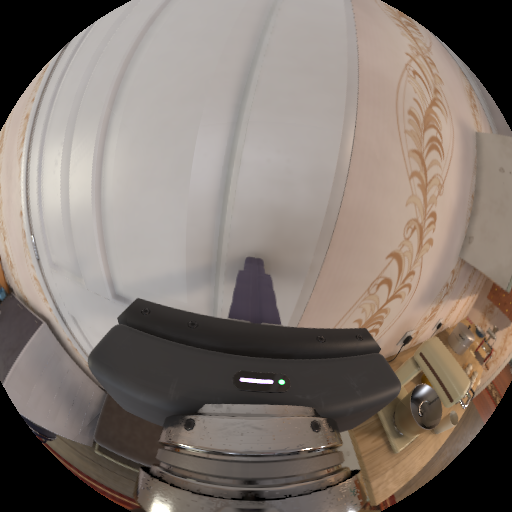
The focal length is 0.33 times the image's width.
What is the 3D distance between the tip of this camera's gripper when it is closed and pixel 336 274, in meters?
0.188

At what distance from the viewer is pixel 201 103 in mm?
134

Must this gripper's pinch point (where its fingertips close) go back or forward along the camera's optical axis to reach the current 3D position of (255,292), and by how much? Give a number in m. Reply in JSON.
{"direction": "back", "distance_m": 0.082}

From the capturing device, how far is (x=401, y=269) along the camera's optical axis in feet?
1.062

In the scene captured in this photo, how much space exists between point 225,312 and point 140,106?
323 mm

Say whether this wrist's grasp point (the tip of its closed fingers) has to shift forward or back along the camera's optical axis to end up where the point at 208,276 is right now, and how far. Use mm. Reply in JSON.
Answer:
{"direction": "forward", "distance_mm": 22}

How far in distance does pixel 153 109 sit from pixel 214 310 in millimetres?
303

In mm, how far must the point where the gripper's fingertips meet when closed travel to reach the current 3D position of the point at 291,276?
51

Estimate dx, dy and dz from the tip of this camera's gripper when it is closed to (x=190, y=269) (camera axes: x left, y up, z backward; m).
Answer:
(0.085, -0.005, -0.013)

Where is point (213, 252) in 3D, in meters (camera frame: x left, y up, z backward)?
(0.055, 0.005, -0.217)

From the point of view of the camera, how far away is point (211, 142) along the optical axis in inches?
6.24

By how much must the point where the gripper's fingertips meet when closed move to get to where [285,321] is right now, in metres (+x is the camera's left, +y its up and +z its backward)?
(-0.048, -0.087, -0.038)

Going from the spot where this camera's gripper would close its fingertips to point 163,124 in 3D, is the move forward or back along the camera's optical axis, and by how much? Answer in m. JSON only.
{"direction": "back", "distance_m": 0.065}

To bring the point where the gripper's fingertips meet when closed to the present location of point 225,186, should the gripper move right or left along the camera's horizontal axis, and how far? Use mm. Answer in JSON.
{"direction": "left", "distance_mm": 31}

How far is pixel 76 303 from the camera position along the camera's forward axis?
27.9 centimetres

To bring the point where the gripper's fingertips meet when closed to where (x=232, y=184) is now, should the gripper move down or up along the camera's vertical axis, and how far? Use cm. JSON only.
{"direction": "up", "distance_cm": 9.0}

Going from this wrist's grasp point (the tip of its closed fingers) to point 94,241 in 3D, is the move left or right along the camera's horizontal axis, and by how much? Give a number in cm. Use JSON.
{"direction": "left", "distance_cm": 27.6}

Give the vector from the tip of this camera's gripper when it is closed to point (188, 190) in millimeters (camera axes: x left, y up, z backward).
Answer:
(74, 88, 30)

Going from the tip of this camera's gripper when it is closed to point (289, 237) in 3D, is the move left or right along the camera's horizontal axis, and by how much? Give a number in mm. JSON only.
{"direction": "right", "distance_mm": 42}

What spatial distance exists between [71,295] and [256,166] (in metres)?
0.568
